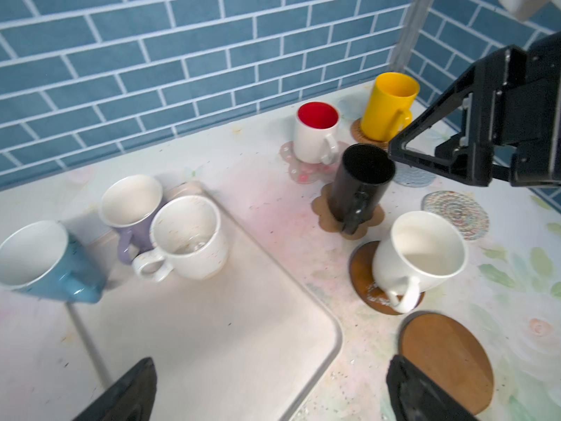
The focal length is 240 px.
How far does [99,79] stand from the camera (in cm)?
41.9

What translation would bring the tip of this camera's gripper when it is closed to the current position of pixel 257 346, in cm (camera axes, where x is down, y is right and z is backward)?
(11.5, -2.8, -21.5)

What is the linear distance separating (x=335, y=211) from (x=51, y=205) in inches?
20.32

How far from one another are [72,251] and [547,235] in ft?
2.387

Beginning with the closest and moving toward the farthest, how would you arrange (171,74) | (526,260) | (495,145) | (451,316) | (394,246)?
1. (495,145)
2. (394,246)
3. (451,316)
4. (526,260)
5. (171,74)

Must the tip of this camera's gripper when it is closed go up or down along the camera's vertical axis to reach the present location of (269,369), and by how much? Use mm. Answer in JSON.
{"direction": "down", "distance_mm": 137}

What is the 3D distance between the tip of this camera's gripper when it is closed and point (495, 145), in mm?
166

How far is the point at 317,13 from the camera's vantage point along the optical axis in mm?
552

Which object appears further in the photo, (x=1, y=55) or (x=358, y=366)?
(x=1, y=55)

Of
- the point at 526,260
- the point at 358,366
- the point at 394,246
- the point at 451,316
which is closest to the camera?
the point at 394,246

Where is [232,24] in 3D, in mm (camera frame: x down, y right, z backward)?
(-335, -95, -473)

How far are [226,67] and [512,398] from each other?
68.6cm

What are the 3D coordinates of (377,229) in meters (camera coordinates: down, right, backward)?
(0.033, 0.165, -0.413)

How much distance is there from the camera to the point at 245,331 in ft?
1.037

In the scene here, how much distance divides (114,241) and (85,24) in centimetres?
31.7

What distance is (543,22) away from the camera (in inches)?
17.79

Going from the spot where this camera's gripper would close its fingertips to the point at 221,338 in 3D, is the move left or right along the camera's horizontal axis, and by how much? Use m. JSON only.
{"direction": "left", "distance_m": 0.077}

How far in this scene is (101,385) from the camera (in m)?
0.277

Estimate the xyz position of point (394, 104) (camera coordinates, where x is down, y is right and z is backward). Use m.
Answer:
(-0.179, 0.207, -0.451)

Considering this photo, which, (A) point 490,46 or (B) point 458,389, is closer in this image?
(B) point 458,389

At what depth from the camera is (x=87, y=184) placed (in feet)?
1.462

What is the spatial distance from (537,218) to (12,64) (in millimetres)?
895

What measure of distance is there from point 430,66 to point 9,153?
0.934 m

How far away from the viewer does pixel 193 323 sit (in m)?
0.318

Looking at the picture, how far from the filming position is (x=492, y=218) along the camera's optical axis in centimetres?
44.0

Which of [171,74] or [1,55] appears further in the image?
[171,74]

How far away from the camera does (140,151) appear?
0.495 metres
